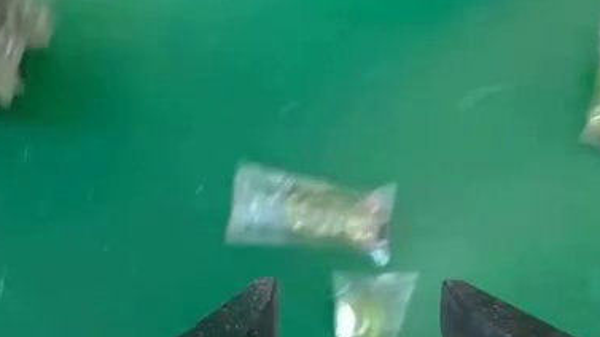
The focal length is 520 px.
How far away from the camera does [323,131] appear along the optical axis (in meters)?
0.264

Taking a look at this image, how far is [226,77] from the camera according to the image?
26.5 cm

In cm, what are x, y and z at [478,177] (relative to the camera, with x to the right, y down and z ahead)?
(9.3, 0.5, 26.6)

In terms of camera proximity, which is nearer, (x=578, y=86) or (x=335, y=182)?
(x=335, y=182)

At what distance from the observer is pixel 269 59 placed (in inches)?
10.57

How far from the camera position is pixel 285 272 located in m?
0.248

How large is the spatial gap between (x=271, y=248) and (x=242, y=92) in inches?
3.13

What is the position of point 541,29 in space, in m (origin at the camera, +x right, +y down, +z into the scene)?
(0.133, -0.076, 0.286)

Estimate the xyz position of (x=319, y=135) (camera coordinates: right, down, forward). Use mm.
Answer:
(10, -16, 263)

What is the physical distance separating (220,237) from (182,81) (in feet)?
0.262

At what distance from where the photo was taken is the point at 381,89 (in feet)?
0.888

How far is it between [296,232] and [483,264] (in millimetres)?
97

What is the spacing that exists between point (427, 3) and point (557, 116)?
93 millimetres

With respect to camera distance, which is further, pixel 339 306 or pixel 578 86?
pixel 578 86

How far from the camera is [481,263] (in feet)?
0.845

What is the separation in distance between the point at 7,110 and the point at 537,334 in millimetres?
255

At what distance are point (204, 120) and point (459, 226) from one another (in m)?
0.139

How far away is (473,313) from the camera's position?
0.086m

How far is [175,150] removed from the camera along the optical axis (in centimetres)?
25.5

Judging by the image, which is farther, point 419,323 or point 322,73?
point 322,73

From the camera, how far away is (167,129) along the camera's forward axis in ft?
0.843
